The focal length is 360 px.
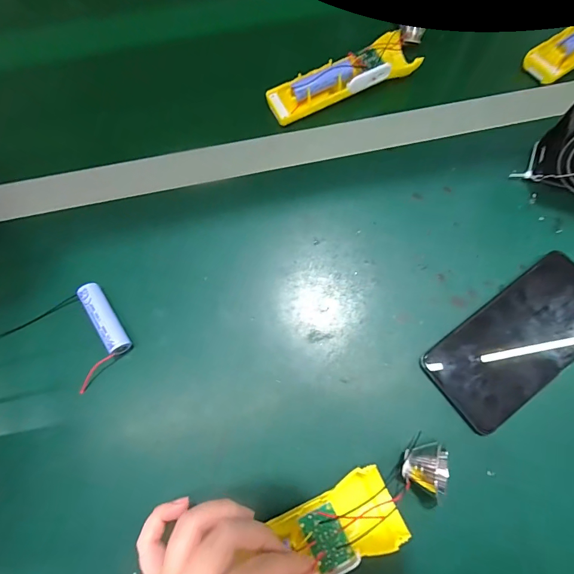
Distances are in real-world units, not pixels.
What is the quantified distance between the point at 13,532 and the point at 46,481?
0.039m

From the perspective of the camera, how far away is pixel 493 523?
0.862ft

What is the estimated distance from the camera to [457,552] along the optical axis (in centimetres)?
25.6

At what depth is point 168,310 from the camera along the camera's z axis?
1.050 ft

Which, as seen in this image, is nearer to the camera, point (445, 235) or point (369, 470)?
point (369, 470)

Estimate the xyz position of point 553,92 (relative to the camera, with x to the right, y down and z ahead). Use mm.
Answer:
(270, -197, 361)

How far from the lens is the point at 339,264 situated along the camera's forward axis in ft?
1.070

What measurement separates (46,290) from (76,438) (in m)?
0.134

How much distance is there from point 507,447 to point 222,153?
14.43 inches

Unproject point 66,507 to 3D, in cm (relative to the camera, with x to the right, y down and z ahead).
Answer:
(-17.6, 17.6, 28.4)

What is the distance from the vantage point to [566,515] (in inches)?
10.43

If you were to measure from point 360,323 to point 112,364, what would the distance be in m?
0.216

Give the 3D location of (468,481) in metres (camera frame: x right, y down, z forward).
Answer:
(0.137, 0.147, 0.269)

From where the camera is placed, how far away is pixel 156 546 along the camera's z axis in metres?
0.220

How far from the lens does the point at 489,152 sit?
35.6cm

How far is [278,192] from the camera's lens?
34.6 cm

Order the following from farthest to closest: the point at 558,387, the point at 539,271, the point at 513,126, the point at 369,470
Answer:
the point at 513,126
the point at 539,271
the point at 558,387
the point at 369,470

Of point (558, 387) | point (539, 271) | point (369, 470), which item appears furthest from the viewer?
point (539, 271)

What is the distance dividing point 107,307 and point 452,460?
307 millimetres

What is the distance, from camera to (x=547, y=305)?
29.6 cm

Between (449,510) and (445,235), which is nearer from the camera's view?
(449,510)

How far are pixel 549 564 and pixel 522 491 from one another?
4.7 centimetres

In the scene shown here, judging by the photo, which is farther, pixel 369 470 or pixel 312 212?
pixel 312 212
